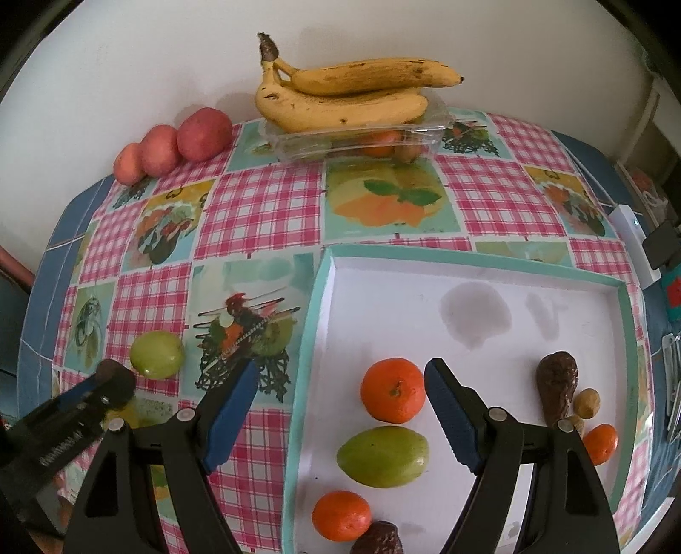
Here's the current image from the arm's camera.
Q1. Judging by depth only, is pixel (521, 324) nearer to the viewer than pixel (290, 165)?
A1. Yes

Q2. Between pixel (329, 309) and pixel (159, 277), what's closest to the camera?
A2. Pixel (329, 309)

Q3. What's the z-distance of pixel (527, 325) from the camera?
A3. 16.5 centimeters

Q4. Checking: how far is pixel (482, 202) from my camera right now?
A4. 21.0 centimeters

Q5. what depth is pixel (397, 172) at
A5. 23.6 centimeters

